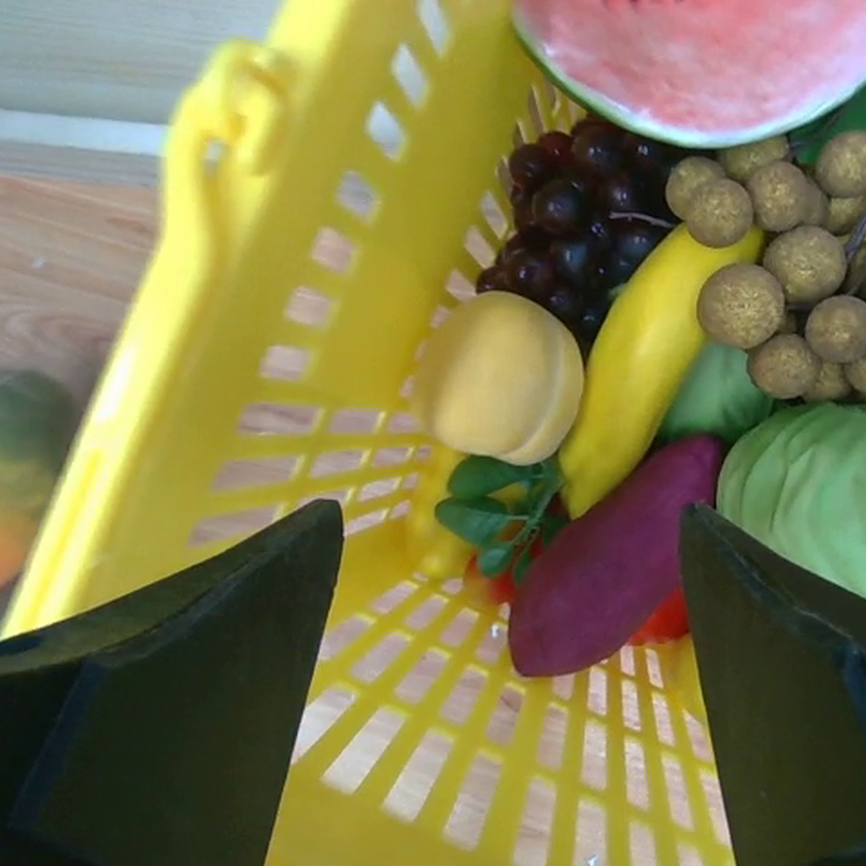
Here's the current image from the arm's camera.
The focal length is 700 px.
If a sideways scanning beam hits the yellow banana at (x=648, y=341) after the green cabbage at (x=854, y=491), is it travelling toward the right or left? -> Left
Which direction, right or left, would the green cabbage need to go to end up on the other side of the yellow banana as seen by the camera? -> Left
